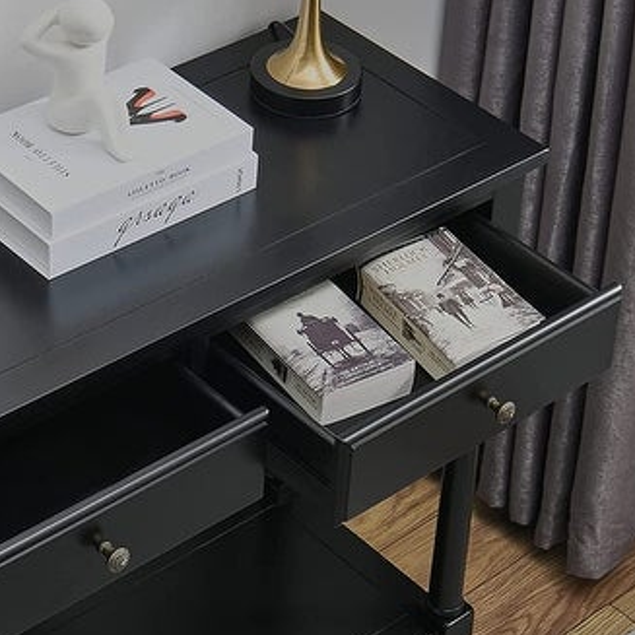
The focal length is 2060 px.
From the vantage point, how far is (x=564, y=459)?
2.70 metres

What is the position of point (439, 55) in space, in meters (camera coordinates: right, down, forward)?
(0.15, -0.33, 2.63)

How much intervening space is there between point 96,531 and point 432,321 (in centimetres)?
45

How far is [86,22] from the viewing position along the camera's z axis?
1.94m

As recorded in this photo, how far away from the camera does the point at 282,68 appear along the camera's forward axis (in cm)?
223

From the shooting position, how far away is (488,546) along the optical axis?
9.11 feet

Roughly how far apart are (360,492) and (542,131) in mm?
684

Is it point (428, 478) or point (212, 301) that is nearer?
point (212, 301)

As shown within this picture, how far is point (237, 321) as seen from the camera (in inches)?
78.1

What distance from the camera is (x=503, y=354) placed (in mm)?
2053

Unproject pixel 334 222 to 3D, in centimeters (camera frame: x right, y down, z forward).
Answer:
(2, -10, 208)

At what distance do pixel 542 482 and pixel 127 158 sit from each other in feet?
3.24

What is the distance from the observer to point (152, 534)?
1.87m

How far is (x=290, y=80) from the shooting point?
222 centimetres

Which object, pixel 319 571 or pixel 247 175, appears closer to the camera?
pixel 247 175

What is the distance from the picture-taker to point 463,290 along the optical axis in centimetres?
212

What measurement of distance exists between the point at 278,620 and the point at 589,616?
453 mm

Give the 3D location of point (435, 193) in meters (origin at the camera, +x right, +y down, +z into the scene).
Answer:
(0.12, -0.13, 2.13)

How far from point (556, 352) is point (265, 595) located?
0.58 metres

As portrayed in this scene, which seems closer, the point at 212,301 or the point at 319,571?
the point at 212,301

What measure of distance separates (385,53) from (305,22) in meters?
0.17
